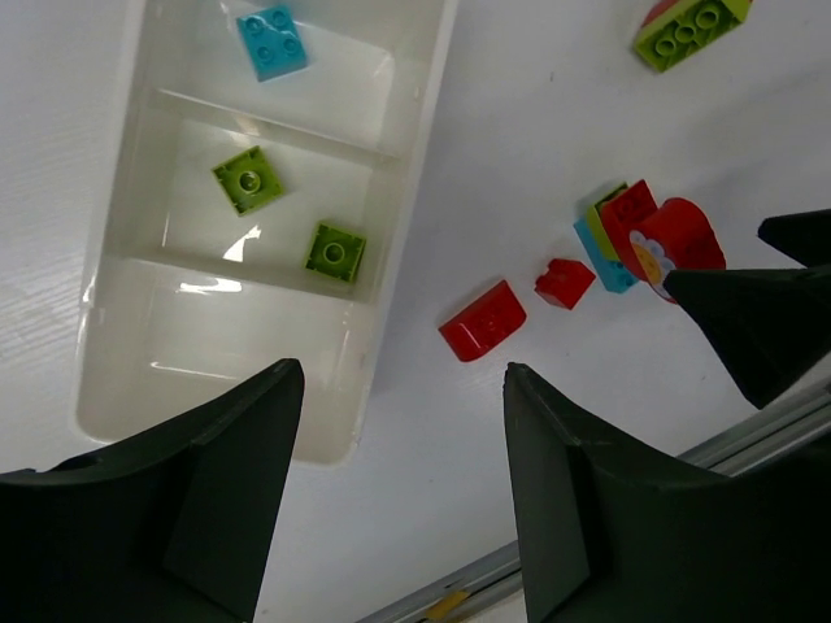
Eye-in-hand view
- Please estimate how far the lime green brick seen at (335, 253) lies ahead of the gripper tips along its pointing axis.
[A] 16 centimetres
[B] 11 centimetres
[C] 7 centimetres
[D] 23 centimetres
- A
- How far is the cyan lego seen at (269, 33) from my fingertips?
[A] 25 centimetres
[B] 14 centimetres
- A
- Tell me how much farther the gripper must advance to line up with the lime green lego seen at (691, 25).
[A] 28 centimetres
[B] 15 centimetres
- A
